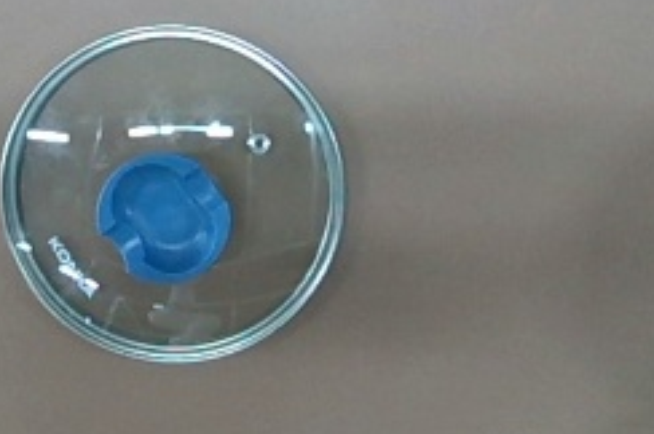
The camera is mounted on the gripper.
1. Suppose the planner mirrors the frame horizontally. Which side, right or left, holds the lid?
Right
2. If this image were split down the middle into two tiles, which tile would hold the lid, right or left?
Left
